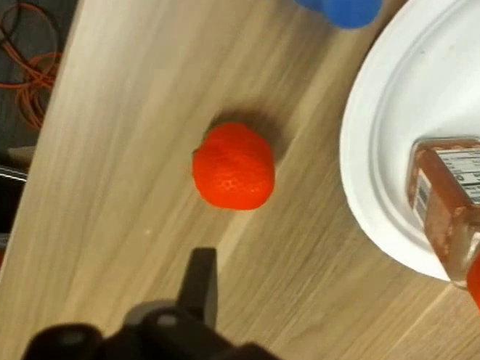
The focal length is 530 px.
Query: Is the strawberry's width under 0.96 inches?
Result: No
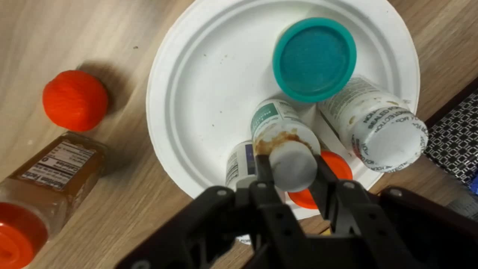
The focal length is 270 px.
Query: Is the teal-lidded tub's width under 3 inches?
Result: Yes
